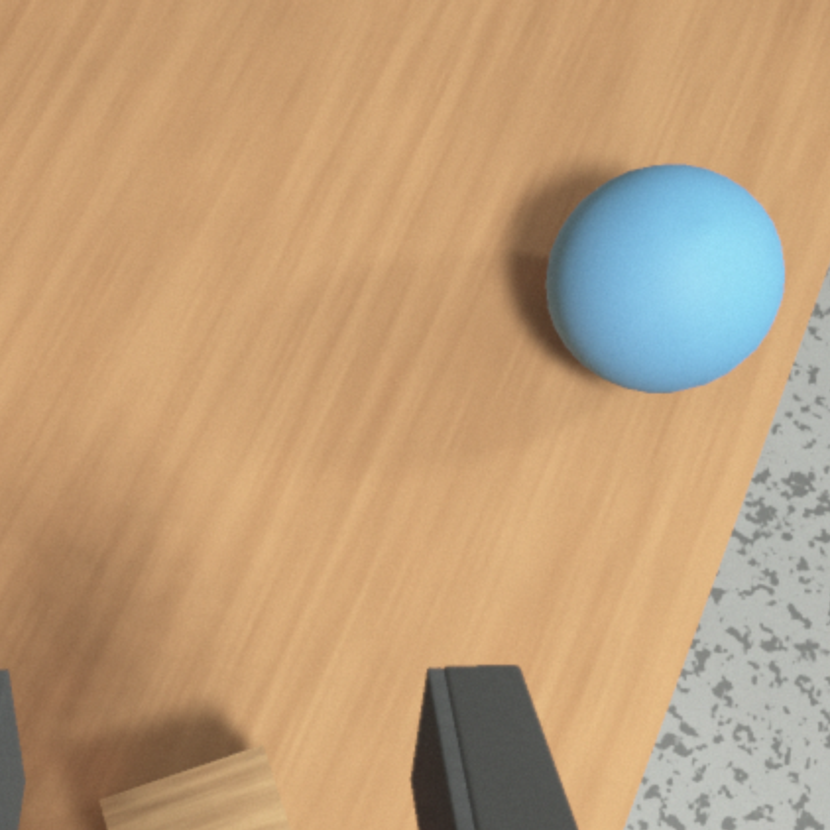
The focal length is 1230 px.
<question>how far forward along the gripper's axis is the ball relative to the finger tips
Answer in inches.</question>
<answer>It's 6.6 in.</answer>
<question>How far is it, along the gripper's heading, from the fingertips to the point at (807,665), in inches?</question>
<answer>5.3 in or so.</answer>
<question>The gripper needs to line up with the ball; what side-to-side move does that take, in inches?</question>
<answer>Best guess: 4.2 in to the right.</answer>
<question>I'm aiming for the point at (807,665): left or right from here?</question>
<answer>Right.</answer>
